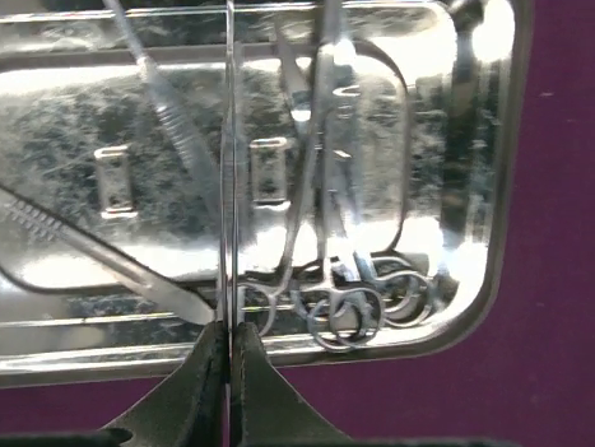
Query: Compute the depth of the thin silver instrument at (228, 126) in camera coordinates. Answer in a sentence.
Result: Judging by eye, the thin silver instrument at (228, 126) is 0.187 meters from the camera.
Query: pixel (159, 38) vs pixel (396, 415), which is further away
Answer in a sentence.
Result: Between pixel (159, 38) and pixel (396, 415), the greater distance from the camera belongs to pixel (396, 415).
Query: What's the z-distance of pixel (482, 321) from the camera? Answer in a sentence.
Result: The estimated depth of pixel (482, 321) from the camera is 0.230 meters.
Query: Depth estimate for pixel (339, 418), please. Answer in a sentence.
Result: In camera coordinates, pixel (339, 418) has a depth of 0.235 meters.
